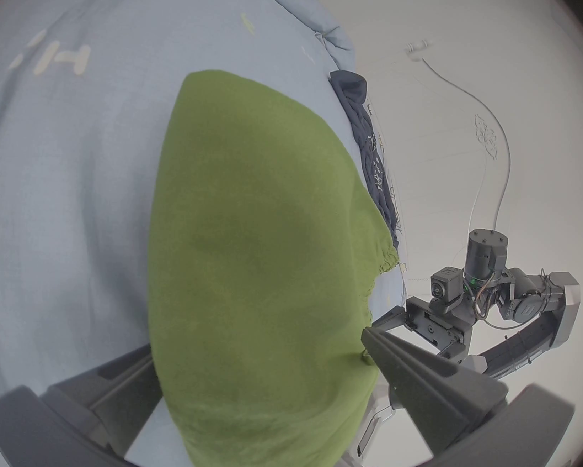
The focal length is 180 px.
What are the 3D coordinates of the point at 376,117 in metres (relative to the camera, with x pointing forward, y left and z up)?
(0.895, -0.483, 0.652)

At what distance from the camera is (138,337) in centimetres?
5.5

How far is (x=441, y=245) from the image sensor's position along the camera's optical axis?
694 millimetres

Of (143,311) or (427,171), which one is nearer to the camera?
(143,311)

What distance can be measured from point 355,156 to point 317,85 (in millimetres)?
175

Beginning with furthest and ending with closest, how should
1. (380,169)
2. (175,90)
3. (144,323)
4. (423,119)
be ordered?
1. (423,119)
2. (380,169)
3. (175,90)
4. (144,323)

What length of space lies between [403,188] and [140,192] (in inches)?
38.29

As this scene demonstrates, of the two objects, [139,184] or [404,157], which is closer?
[139,184]

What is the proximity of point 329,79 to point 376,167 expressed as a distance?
0.30 m

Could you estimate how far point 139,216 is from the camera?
65 millimetres

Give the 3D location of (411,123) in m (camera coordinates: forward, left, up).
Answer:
(0.770, -0.614, 0.559)

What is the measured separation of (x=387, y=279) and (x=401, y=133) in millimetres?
766

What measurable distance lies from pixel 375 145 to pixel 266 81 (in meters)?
0.60

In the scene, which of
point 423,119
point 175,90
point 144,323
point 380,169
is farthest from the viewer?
point 423,119

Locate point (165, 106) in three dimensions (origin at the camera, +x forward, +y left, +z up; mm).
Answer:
(77, 69, 73)

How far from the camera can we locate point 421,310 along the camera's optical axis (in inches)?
7.57

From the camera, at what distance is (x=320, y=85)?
312mm

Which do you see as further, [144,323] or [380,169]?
[380,169]

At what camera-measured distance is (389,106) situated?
83.9 cm

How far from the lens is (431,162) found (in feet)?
2.36

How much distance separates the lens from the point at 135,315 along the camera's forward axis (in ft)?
0.18

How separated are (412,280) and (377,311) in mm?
548

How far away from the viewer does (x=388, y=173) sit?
2.716 feet
